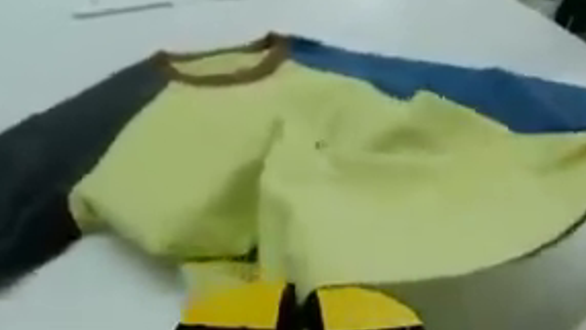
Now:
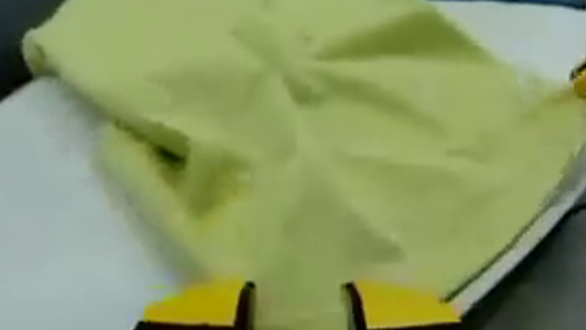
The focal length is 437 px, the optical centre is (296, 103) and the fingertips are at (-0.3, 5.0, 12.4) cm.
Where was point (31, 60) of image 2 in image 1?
[80, 218]
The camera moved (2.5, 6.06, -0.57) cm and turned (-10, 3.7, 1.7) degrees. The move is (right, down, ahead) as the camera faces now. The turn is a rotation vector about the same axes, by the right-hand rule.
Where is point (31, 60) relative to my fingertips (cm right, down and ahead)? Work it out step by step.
Same point in image 1: (80, 218)
Lens distortion: too large to triangulate
Estimated depth ≈ 25.0 cm
Right of the camera ≈ -17.5 cm
Down from the camera ≈ -2.8 cm
Offset = (right, down, depth) - fingertips = (-17.5, -2.8, 25.0) - (-0.3, 5.0, 12.4) = (-17.2, -7.8, 12.6) cm
Between the fingers? no
